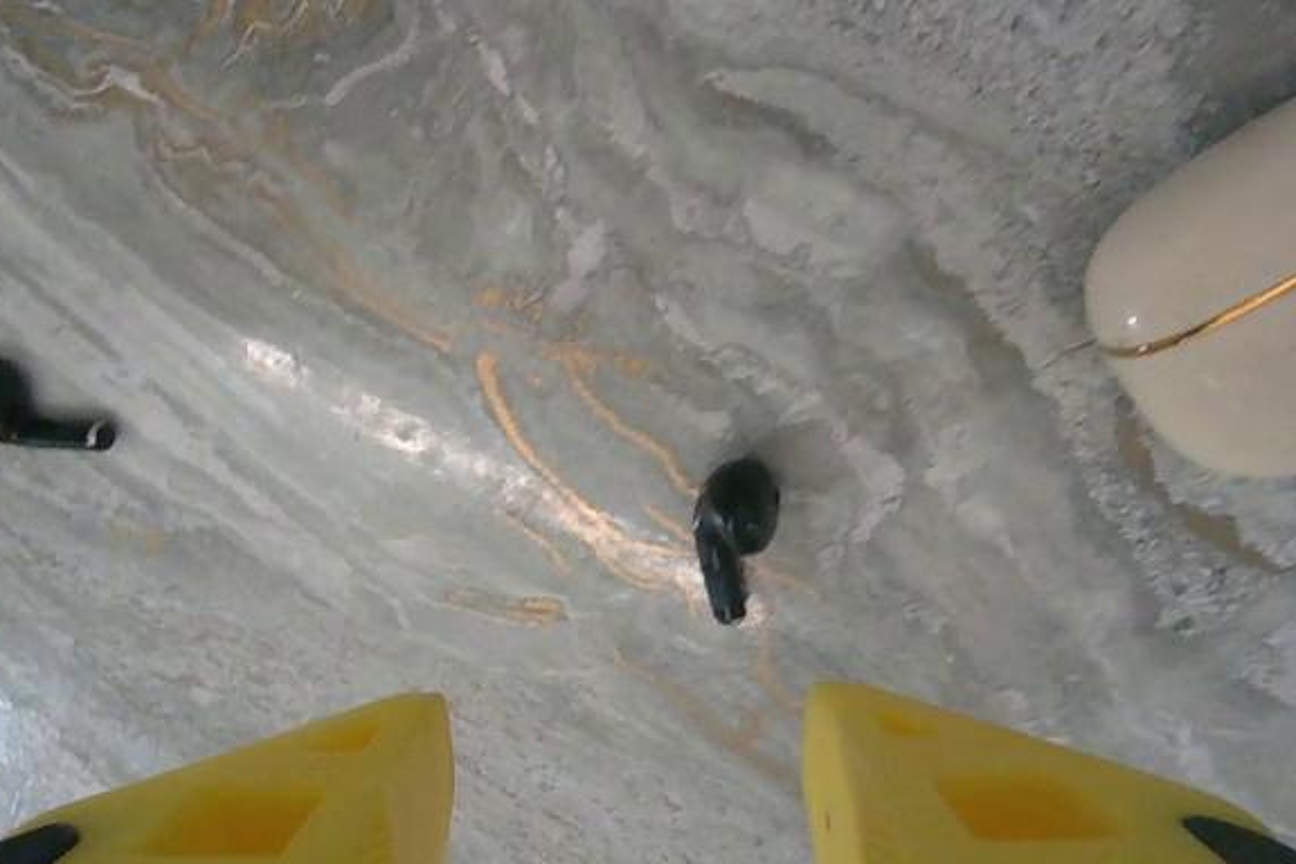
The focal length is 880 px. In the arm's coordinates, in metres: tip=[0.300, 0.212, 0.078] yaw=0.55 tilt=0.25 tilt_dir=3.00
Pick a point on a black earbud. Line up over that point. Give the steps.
Black earbud: pixel (734, 520)
Going straight down, the gripper lands at: (691, 508)
Error right in the image: about 0.008 m
Error up in the image: about 0.001 m
Image right, in the arm's axes = (cos(yaw), sin(yaw)) = (cos(0.55), sin(0.55)) = (0.853, 0.523)
Image up, in the arm's axes = (-sin(yaw), cos(yaw)) = (-0.523, 0.853)
Move = error right * image right + error up * image up = 0.008 * (0.853, 0.523) + 0.001 * (-0.523, 0.853) = (0.006, 0.005) m
New position = tip + move = (0.300, 0.212) + (0.006, 0.005) = (0.306, 0.217) m
Distance to move = sqrt(0.006^2 + 0.005^2) = 0.008 m
Lined up to begin with (within 0.02 m)? 0.008 < 0.02, so yes
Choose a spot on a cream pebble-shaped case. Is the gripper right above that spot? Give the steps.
Cream pebble-shaped case: pixel (1245, 329)
Going straight down, the gripper lands at: (691, 508)
Error right in the image: about 0.071 m
Error up in the image: about 0.036 m
Image right, in the arm's axes = (cos(yaw), sin(yaw)) = (cos(0.55), sin(0.55)) = (0.853, 0.523)
Image up, in the arm's axes = (-sin(yaw), cos(yaw)) = (-0.523, 0.853)
Move = error right * image right + error up * image up = 0.071 * (0.853, 0.523) + 0.036 * (-0.523, 0.853) = (0.042, 0.068) m
New position = tip + move = (0.300, 0.212) + (0.042, 0.068) = (0.342, 0.280) m
Distance to move = sqrt(0.042^2 + 0.068^2) = 0.080 m
Lined up (within 0.02 m)? 0.080 >= 0.02, so no
